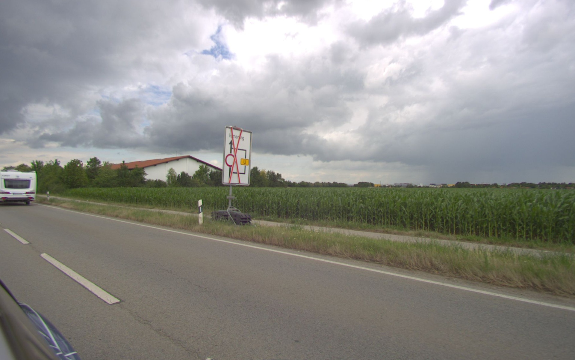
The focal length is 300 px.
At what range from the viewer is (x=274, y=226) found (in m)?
13.8

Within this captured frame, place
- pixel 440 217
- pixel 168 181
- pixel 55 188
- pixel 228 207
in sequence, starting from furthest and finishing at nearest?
pixel 168 181, pixel 55 188, pixel 228 207, pixel 440 217

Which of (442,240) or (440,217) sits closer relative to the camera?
(442,240)

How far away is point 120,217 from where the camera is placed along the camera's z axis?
14.5m

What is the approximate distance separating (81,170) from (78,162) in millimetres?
1545

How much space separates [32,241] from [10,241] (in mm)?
479

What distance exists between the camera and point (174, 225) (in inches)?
440

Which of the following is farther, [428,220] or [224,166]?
[428,220]

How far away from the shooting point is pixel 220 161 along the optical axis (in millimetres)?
10485

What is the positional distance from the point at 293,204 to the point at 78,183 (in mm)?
57995

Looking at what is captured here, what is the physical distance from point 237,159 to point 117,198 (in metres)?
27.6

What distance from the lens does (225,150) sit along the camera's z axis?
1058 cm

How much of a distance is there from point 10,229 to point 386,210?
47.2 feet

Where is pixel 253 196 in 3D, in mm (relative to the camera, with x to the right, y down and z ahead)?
(-1953, 1107, 19638)

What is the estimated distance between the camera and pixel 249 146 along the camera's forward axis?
11.4 metres

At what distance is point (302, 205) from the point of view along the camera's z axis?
61.6 feet

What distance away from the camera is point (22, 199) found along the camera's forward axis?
2189 cm

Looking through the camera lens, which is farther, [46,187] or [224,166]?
[46,187]

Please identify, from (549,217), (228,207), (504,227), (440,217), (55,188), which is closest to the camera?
(549,217)

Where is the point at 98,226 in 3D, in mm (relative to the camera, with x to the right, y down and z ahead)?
(-7298, 1817, 11795)

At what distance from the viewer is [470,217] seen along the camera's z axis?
1103 centimetres

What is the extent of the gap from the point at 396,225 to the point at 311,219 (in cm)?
495

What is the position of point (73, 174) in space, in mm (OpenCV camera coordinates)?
(-39483, -770, 56308)
